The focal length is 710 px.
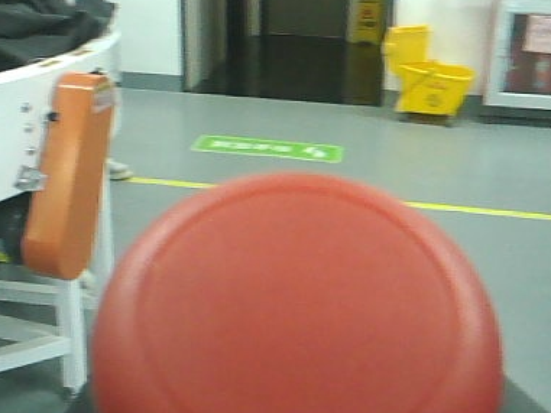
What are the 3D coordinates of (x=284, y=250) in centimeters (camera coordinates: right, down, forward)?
(0.1, 0.5, 7.7)

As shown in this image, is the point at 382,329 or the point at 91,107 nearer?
the point at 382,329

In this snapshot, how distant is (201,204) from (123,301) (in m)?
0.015

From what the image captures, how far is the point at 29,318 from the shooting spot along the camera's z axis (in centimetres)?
201.9

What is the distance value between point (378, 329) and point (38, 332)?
1769 mm

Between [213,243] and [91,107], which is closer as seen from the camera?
[213,243]

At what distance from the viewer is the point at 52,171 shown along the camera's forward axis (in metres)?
1.453

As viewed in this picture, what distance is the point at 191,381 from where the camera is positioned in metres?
0.069

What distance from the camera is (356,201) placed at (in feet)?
0.267

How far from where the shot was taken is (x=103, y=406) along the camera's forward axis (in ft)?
0.240

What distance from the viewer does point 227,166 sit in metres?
3.371

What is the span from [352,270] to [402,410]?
0.015 metres

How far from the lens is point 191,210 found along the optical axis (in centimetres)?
8.1

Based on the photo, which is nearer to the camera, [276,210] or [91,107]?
[276,210]

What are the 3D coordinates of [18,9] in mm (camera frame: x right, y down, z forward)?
(-568, -436, 1583)

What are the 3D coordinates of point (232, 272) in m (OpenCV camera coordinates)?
(-0.005, 0.007, 0.075)

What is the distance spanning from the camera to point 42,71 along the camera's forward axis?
1.426m

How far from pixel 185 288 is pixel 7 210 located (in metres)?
1.490

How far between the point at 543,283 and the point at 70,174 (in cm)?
167.2

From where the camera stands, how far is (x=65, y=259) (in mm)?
1460

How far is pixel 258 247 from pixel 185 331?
1.2cm
